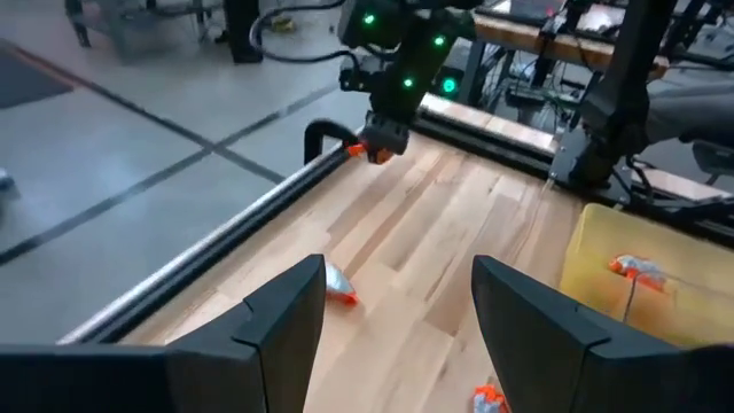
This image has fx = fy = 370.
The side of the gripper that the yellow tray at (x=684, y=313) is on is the right.
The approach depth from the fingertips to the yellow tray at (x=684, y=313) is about 224mm.
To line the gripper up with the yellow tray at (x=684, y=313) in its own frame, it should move 313mm right and 174mm down.
